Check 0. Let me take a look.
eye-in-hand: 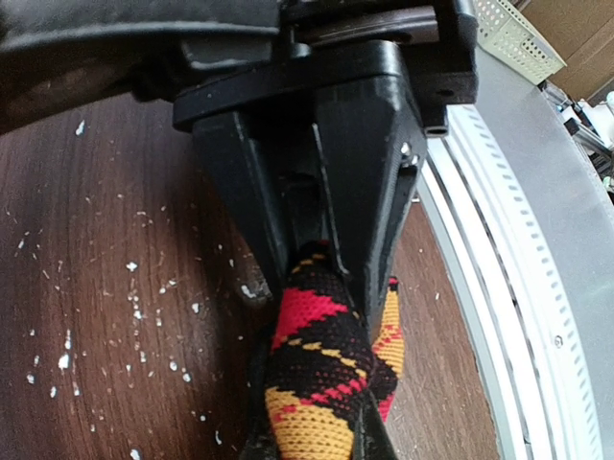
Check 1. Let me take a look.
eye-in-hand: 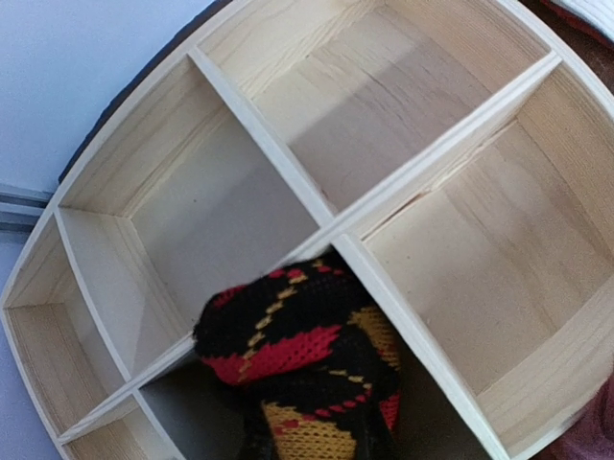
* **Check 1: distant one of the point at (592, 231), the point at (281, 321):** the point at (592, 231)
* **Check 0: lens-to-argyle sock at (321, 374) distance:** 7.4cm
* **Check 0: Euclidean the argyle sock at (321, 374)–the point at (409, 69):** 8.2cm
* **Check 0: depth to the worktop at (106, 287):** 10.0cm
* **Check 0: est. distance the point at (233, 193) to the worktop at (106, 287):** 6.1cm
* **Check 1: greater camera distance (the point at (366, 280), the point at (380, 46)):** the point at (380, 46)
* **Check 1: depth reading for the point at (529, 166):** 11.4cm
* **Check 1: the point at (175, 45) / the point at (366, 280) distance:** 18.6cm
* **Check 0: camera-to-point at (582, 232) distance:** 28.4cm
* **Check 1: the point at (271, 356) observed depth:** 6.7cm
